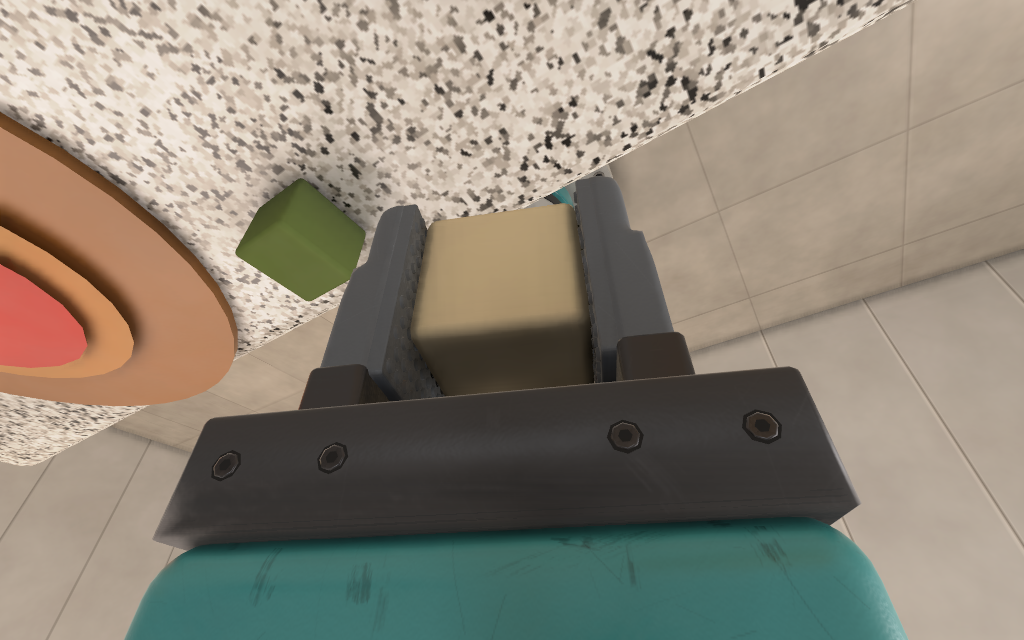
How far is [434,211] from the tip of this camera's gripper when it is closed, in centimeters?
14.6

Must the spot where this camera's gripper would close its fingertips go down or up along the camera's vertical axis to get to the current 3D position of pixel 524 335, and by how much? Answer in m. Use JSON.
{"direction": "down", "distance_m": 0.025}

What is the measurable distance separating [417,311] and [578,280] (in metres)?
0.04

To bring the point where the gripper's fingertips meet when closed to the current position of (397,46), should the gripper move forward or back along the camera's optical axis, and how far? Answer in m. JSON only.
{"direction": "forward", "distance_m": 0.065}

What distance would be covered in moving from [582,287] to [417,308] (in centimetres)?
3.7

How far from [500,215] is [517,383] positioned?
4.4cm

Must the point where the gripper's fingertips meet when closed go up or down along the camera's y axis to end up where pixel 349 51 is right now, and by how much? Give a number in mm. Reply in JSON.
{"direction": "up", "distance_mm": 95}

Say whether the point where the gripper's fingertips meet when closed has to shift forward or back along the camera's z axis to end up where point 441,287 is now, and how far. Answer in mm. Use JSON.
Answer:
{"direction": "back", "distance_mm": 25}

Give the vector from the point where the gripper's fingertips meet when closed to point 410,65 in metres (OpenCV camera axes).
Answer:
(-0.044, -0.092, 0.071)

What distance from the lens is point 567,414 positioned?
0.215 feet

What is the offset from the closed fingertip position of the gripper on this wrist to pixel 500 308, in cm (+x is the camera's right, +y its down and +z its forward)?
(-0.1, 1.9, -3.2)

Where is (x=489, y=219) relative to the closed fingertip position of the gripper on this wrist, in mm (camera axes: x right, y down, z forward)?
(-4, -5, -13)

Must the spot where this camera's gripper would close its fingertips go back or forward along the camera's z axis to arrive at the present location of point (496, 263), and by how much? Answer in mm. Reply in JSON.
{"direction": "back", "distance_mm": 23}

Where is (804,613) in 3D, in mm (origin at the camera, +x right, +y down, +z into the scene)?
(30, 30, 46)

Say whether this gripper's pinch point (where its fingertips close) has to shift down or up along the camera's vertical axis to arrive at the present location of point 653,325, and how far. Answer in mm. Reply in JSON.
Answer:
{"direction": "down", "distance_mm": 22}

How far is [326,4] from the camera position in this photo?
0.18 metres

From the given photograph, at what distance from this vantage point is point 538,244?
0.11 meters

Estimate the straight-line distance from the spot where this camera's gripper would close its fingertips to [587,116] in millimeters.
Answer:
124

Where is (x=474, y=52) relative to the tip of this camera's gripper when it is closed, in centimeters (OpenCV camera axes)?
(-1.5, -9.5, 6.7)

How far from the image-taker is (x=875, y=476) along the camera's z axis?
117.4cm
